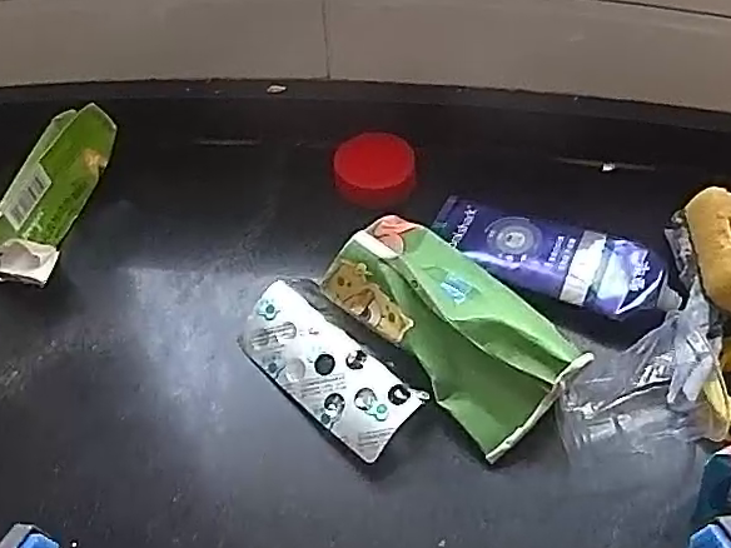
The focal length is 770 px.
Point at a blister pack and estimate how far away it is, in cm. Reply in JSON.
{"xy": [334, 384], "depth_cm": 36.6}
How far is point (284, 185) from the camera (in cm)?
46.1
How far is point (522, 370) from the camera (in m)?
0.34
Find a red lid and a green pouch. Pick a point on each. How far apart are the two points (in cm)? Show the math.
Red lid: pixel (374, 162), depth ≈ 44.7 cm
Green pouch: pixel (466, 334), depth ≈ 34.8 cm
Offset across the image ≈ 10.7 cm
Depth offset = 44.7 - 34.8 = 9.9 cm
Distance = sqrt(offset across the image^2 + depth offset^2) = sqrt(10.7^2 + 9.9^2) = 14.6 cm
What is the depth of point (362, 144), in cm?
45.6
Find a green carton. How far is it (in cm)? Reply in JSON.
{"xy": [49, 209], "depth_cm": 42.7}
